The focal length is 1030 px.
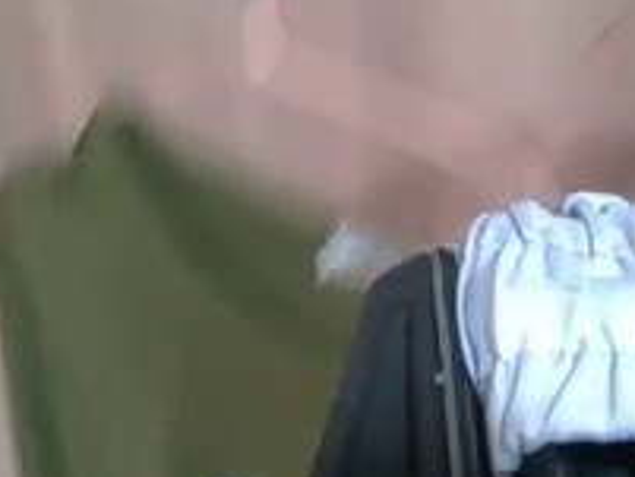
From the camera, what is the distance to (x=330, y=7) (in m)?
0.662

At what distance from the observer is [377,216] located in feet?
2.357

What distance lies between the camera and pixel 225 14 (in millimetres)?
636

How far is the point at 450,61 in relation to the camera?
0.700 metres

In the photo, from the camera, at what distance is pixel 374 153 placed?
702 mm

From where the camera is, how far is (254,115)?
0.662 m

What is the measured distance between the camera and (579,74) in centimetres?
73.8

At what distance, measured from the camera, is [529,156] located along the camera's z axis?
74.6 centimetres

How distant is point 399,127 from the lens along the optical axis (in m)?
0.704
